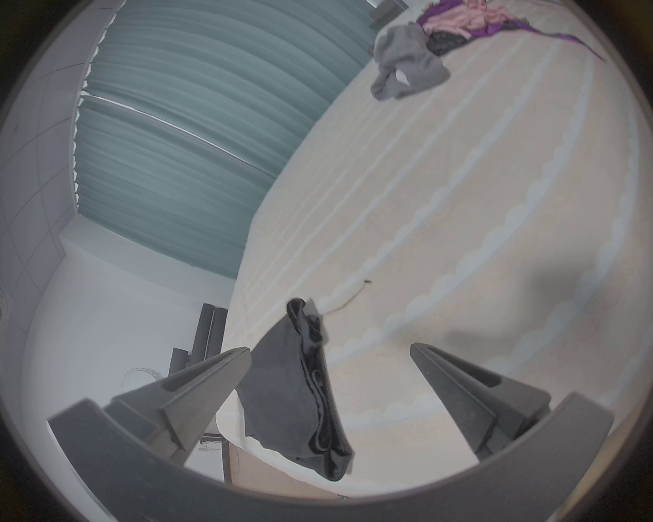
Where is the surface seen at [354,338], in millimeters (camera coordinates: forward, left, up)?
(186, -31, -86)

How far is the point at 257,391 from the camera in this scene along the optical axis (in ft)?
0.867

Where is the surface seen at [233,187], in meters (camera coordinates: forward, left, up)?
(1.467, 0.864, 0.690)

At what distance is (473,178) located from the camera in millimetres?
131

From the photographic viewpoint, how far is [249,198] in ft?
5.170

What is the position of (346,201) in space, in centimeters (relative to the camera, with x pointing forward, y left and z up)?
(29.8, -3.6, 10.6)

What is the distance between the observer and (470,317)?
10.5cm

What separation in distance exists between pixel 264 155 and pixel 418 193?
1.534m

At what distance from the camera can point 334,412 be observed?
0.161 metres

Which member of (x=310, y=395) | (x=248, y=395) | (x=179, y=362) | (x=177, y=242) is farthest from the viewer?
(x=177, y=242)

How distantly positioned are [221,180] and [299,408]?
1.781m

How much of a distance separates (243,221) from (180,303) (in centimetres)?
136.3

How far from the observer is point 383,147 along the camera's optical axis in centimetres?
26.5

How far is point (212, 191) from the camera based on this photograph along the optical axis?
4.718 ft

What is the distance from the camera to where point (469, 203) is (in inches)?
5.12

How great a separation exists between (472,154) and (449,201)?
63mm

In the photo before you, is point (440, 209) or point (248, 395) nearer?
point (440, 209)

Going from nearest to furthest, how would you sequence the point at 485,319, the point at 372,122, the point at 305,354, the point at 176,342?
1. the point at 485,319
2. the point at 305,354
3. the point at 372,122
4. the point at 176,342

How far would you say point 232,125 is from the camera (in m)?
1.083

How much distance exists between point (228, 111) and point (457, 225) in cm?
166.6

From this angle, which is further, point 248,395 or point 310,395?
point 248,395

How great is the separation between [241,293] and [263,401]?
54.0cm
